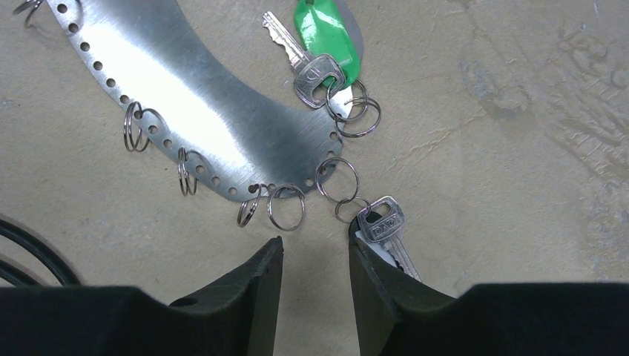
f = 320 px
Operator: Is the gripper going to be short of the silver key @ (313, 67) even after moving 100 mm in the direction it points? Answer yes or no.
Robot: No.
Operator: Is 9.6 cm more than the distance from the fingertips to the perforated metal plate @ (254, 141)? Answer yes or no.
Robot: Yes.
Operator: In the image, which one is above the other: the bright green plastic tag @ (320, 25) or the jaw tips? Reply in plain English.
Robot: The bright green plastic tag @ (320, 25) appears above the jaw tips in the image.
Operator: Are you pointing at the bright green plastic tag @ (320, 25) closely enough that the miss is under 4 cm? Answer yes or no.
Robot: No.
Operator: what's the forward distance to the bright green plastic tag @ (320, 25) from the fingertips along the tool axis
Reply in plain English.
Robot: The axial distance from the jaws to the bright green plastic tag @ (320, 25) is 3.3 in.
